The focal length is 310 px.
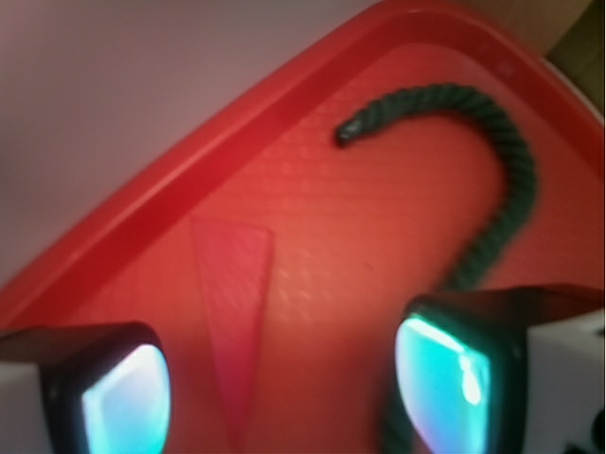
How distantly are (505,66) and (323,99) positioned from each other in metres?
0.10

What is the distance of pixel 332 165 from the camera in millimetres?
135

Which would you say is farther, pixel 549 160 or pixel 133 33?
pixel 549 160

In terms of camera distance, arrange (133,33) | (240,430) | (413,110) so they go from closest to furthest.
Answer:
(133,33)
(240,430)
(413,110)

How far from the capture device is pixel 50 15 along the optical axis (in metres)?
0.07

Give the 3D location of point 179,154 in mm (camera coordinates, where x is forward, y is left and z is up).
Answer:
(116, 40, 29)

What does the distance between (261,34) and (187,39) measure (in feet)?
0.11

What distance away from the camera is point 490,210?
135 millimetres

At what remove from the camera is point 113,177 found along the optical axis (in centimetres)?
10.7

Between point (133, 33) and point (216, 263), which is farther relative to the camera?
point (216, 263)

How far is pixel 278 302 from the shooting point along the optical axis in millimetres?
117

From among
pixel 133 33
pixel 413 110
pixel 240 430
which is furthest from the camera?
pixel 413 110

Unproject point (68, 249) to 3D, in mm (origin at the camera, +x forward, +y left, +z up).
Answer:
(103, 75, -6)

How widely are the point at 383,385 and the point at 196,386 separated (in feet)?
0.22

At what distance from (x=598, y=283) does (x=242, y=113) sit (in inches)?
7.10

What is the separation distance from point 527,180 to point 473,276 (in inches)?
2.16

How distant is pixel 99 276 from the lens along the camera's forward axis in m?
0.11

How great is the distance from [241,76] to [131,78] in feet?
0.15

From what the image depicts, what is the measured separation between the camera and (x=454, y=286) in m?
0.11

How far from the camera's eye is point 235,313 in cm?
11.5

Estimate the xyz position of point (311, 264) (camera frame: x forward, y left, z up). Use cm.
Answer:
(12.2, -0.9, -1.3)

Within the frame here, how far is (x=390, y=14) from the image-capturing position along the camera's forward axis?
0.479ft

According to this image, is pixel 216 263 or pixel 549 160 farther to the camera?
pixel 549 160
